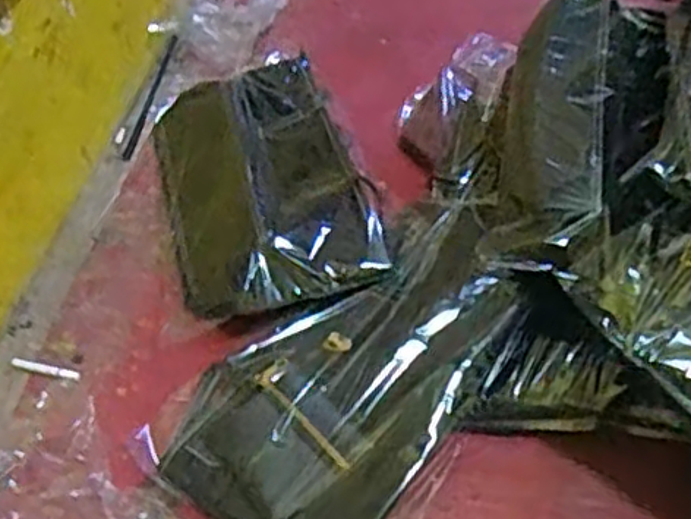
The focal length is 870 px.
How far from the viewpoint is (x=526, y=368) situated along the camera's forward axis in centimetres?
76.6

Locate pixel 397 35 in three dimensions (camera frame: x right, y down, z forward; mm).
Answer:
(76, -337, 1328)

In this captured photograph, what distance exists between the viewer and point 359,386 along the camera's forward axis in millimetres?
743

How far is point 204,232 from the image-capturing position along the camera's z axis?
0.920 meters

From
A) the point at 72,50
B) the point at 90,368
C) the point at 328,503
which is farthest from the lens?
the point at 72,50

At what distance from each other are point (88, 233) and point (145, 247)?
0.073 m

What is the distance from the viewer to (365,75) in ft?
4.141

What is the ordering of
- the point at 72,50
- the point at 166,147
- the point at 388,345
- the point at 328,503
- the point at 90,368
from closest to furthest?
the point at 328,503 → the point at 388,345 → the point at 90,368 → the point at 72,50 → the point at 166,147

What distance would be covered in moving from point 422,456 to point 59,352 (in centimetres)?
39.1

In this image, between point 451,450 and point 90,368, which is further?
point 90,368

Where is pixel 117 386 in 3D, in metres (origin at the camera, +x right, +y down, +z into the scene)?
(-0.220, 0.122, 0.824)

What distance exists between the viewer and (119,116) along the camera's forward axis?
1099 mm

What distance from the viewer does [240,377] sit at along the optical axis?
2.565 feet

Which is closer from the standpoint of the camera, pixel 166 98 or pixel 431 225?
pixel 431 225

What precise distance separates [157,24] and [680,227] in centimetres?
70.3

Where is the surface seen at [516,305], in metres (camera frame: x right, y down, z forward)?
(0.146, 0.040, 0.764)

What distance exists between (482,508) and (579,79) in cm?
39.8

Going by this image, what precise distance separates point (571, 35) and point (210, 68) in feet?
1.642

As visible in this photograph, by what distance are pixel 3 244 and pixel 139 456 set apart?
0.855ft

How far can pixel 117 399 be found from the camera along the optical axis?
2.673 ft

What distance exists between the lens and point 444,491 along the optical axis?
741 millimetres

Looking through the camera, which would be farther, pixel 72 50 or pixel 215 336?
pixel 72 50

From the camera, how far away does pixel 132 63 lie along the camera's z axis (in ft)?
3.759
